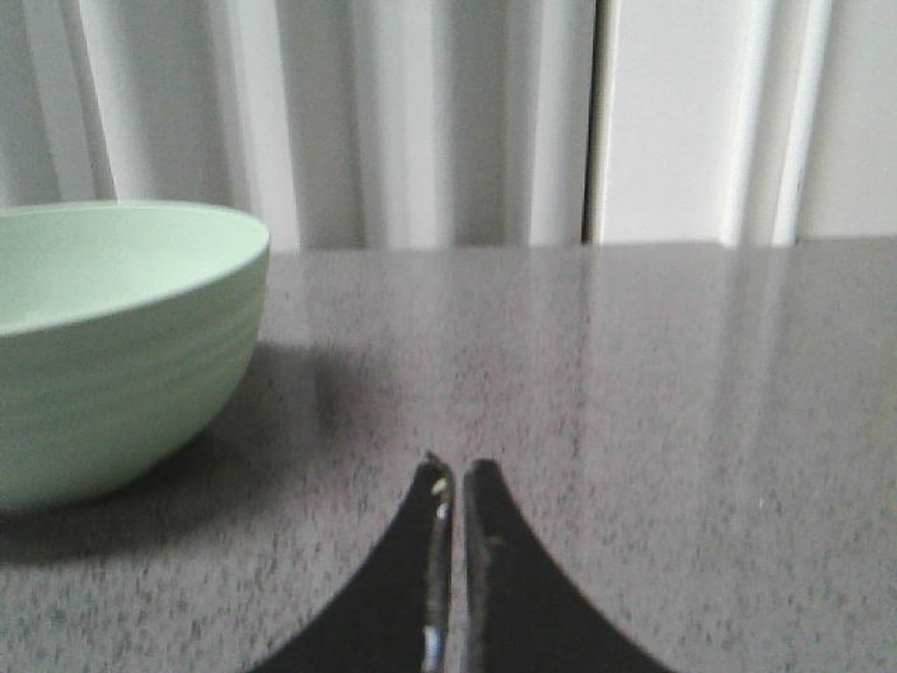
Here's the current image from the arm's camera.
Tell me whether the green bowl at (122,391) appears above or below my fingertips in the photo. above
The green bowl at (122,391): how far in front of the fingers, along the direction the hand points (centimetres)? 11.1
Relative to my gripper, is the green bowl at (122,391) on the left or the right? left
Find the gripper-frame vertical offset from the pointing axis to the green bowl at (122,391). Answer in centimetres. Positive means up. -3.2
